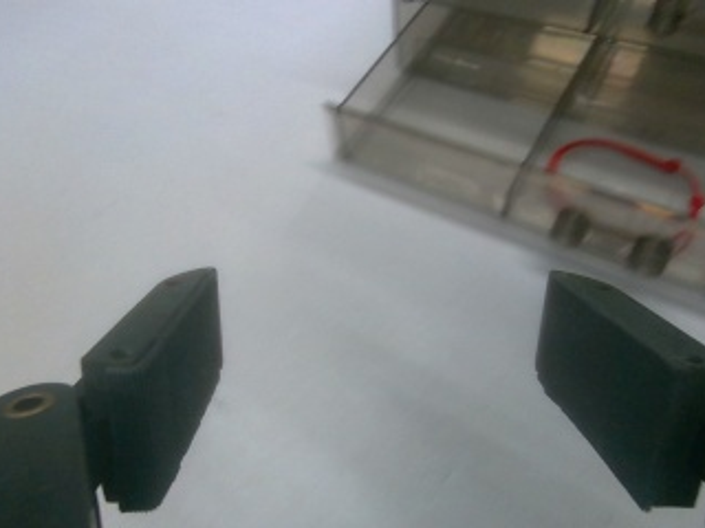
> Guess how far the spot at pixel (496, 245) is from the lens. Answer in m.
Roughly 0.183 m
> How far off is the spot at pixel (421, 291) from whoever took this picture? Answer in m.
Roughly 0.176 m
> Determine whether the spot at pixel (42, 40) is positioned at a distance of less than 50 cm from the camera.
Yes
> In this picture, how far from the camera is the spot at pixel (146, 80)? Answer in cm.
Roughly 26.3 cm
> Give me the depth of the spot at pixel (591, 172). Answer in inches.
Roughly 7.8 in
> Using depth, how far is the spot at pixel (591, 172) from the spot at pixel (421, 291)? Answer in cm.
Roughly 8.9 cm
